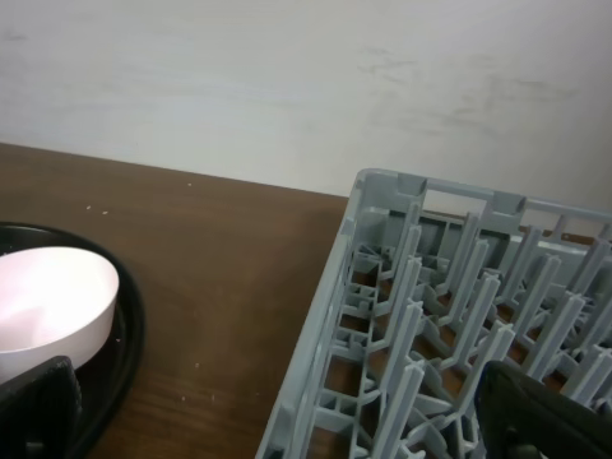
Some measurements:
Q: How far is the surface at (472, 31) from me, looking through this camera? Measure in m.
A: 0.533 m
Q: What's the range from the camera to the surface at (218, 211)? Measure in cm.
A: 55.2 cm
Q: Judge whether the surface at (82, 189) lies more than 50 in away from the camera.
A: no
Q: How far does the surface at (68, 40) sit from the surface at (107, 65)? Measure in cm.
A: 6.7 cm
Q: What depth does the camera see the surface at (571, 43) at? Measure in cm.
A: 52.8 cm
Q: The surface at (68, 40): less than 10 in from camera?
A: no
